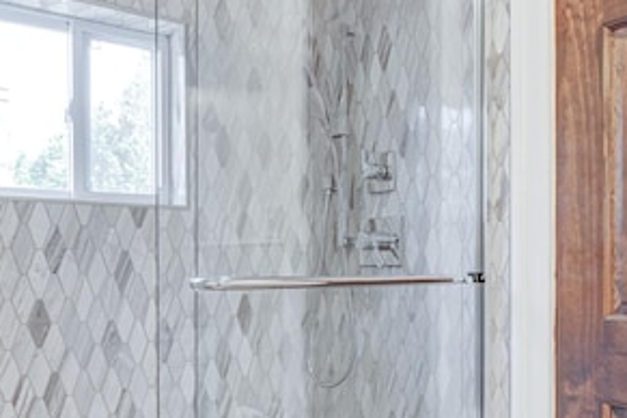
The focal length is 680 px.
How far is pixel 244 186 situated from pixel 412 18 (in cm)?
68

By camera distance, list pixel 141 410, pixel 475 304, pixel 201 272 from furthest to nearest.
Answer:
1. pixel 141 410
2. pixel 475 304
3. pixel 201 272

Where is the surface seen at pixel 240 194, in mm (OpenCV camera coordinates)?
(-168, -28, 1536)

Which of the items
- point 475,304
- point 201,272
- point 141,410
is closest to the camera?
point 201,272

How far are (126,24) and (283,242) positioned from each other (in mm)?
1325

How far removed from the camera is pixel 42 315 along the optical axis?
216 cm

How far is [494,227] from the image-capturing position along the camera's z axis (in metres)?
1.71

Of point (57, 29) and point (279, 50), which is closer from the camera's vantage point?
point (279, 50)

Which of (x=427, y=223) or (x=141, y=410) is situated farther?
(x=141, y=410)

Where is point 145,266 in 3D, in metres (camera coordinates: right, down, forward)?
(-0.60, 0.20, 2.37)

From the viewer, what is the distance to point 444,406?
176cm

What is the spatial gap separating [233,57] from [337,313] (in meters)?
0.68

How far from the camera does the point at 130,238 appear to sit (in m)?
2.36

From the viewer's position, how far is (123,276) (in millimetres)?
2330

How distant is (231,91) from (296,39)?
0.25 m

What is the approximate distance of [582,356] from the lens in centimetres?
152

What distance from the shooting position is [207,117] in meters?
1.50

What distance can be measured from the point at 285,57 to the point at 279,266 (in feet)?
1.66

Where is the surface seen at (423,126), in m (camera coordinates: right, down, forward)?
(0.28, -0.21, 1.81)

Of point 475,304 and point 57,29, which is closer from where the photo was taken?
point 475,304

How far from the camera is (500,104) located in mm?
1710

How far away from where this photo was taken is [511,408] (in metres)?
1.62

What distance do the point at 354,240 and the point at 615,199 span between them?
23.5 inches
